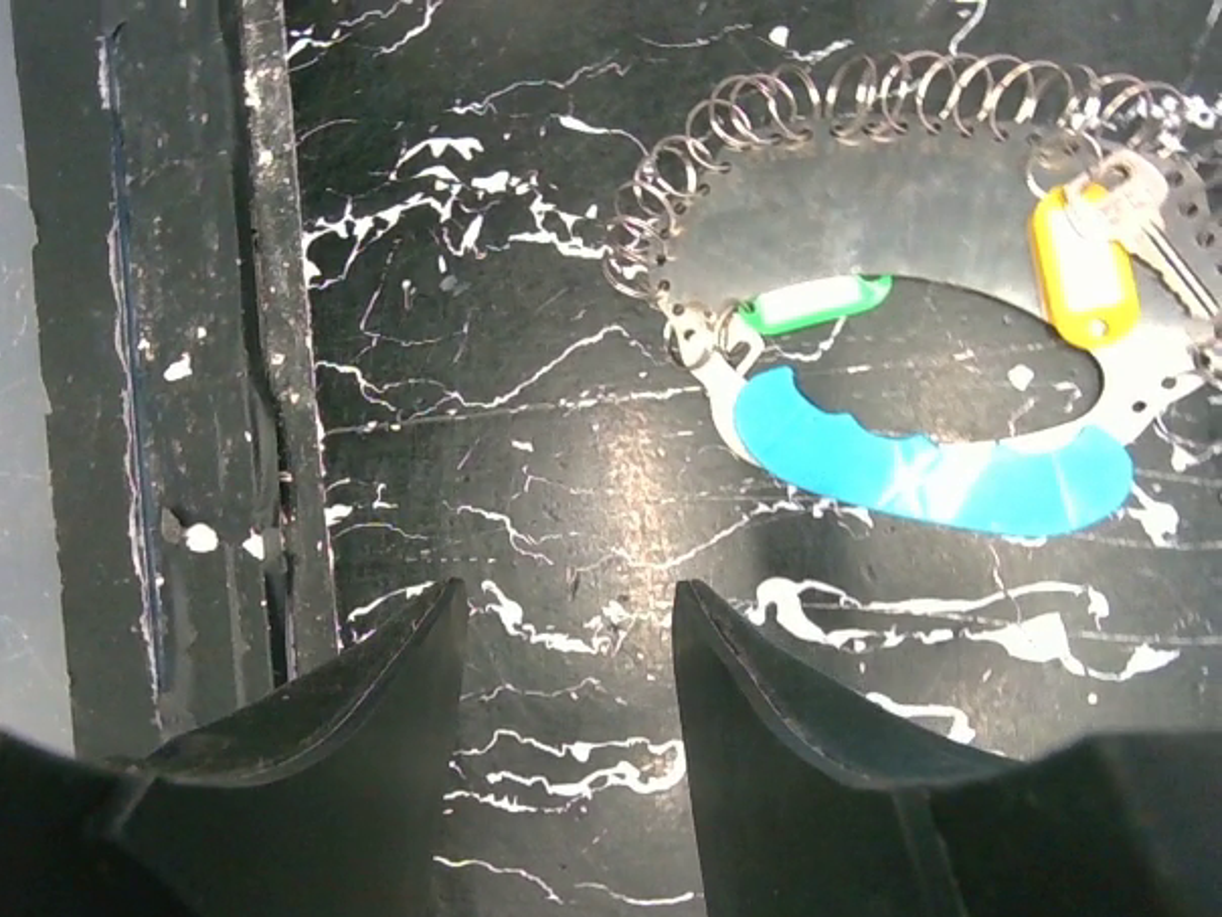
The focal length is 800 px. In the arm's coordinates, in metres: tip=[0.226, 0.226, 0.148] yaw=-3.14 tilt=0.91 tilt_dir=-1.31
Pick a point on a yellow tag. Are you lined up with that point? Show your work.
Yellow tag: pixel (1085, 274)
Spot straight below the gripper: (693, 553)
Error right in the picture ~ 0.116 m
Error up in the picture ~ 0.084 m
Picture right, in the arm's axes = (cos(yaw), sin(yaw)) = (cos(-3.14), sin(-3.14)) = (-1.000, -0.002)
Picture up, in the arm's axes = (-sin(yaw), cos(yaw)) = (0.002, -1.000)
Move = error right * picture right + error up * picture up = 0.116 * (-1.000, -0.002) + 0.084 * (0.002, -1.000) = (-0.116, -0.084) m
Goal = tip + move = (0.226, 0.226) + (-0.116, -0.084) = (0.110, 0.142) m
Distance to move = sqrt((-0.116)**2 + (-0.084)**2) = 0.143 m
Lined up (within 0.02 m)? 0.143 >= 0.02, so no
